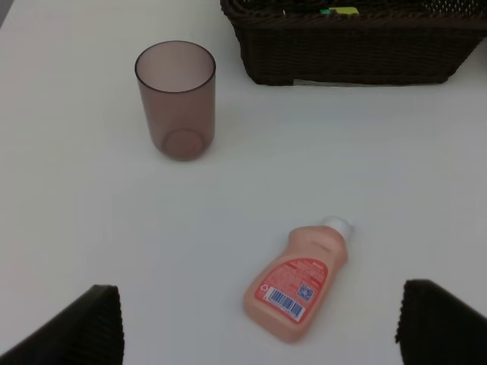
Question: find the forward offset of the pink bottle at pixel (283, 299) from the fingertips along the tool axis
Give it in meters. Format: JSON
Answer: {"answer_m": 0.189}

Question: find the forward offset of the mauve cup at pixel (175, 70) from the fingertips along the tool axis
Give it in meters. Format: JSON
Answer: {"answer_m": 0.344}

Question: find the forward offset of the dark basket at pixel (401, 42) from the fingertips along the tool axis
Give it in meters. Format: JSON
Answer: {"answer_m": 0.391}

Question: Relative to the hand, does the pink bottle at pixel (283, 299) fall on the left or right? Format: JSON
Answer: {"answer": "right"}

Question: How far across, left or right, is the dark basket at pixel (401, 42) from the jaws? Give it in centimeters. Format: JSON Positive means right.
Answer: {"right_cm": 15.6}

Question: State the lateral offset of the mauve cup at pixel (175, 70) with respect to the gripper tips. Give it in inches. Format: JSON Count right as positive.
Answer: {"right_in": -2.7}

